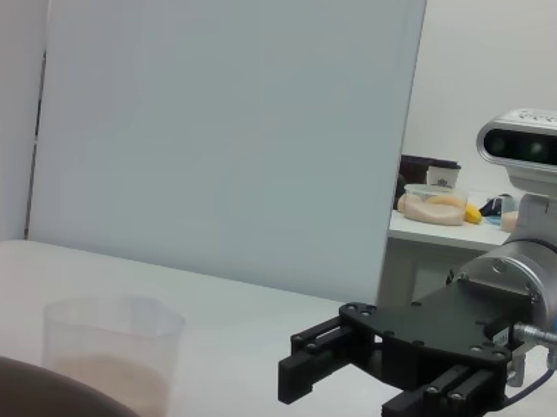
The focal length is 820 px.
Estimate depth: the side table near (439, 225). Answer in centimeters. 195.5 centimeters or so.
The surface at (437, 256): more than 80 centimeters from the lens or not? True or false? true
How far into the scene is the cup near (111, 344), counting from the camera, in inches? I'd say 16.0 inches.
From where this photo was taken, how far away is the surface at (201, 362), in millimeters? Looks like 598 millimeters.
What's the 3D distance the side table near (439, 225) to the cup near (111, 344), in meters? Just about 1.615 meters.
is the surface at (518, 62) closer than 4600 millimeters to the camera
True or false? true
